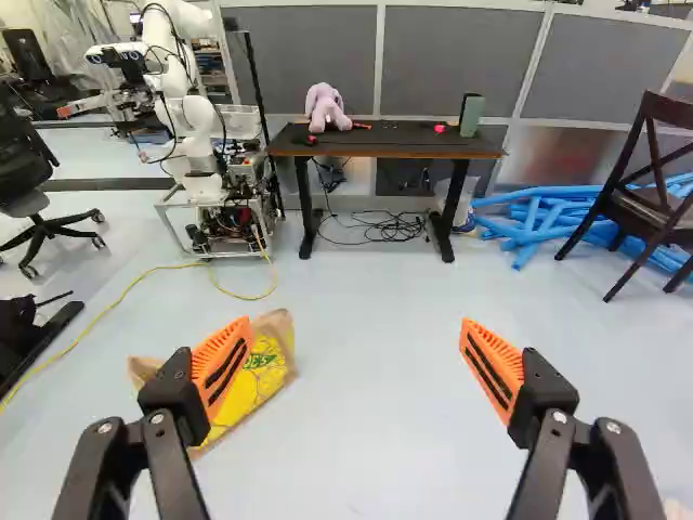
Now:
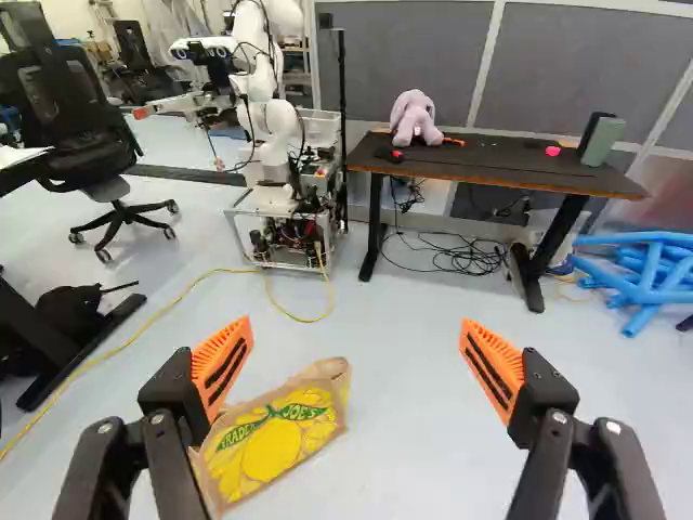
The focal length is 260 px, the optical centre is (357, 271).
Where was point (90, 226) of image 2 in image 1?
[9, 246]
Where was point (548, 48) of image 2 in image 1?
[426, 43]
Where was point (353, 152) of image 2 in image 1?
[274, 140]
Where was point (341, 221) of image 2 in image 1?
[277, 210]
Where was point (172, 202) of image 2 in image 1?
[96, 211]
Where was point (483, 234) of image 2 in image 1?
[407, 208]
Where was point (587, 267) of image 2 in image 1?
[485, 223]
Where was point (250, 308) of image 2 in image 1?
[197, 297]
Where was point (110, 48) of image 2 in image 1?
[2, 60]
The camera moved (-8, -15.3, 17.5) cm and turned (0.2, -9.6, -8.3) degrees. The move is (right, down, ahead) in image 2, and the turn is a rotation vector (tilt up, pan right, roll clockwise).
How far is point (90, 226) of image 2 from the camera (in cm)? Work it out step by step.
In image 1: (9, 246)
Lens distortion: too large to triangulate
Depth by eye: about 173.2 cm
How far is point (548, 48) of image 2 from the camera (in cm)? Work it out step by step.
In image 1: (426, 43)
Lens distortion: too large to triangulate
Depth by eye: about 111.9 cm
